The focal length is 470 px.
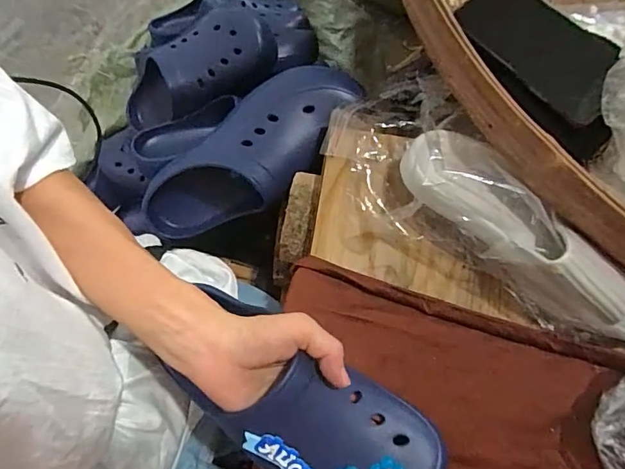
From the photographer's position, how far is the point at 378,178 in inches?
19.05

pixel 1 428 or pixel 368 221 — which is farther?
pixel 368 221

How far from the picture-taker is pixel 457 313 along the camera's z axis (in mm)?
437

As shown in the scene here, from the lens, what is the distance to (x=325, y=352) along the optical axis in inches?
12.95

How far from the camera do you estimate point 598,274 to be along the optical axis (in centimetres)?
37.5

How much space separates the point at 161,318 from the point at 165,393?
0.14m

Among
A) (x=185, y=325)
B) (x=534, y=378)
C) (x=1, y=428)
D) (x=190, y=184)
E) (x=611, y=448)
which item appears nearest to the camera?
(x=1, y=428)

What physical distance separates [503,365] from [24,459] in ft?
1.22

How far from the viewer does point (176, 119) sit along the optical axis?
665 mm

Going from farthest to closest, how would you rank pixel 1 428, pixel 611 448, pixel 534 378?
pixel 534 378, pixel 611 448, pixel 1 428

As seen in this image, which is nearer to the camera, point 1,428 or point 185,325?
point 1,428

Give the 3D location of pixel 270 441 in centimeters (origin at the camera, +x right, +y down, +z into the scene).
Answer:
(-3.0, 14.7, 33.6)

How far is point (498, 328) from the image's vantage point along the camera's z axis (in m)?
0.44

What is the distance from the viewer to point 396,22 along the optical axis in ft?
4.53

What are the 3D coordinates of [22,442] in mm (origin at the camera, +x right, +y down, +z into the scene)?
(-159, 114, 259)

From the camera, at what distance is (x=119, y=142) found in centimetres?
82.8

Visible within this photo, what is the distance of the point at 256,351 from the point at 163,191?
34.6 centimetres

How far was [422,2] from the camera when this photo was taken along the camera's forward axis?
1.419ft

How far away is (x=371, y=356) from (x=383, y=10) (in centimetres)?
122.2

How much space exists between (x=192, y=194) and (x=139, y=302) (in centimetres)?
29.3

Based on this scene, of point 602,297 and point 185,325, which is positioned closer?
point 185,325

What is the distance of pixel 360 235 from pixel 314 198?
78 mm

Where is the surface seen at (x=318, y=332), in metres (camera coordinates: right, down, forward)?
(0.004, 0.068, 0.330)
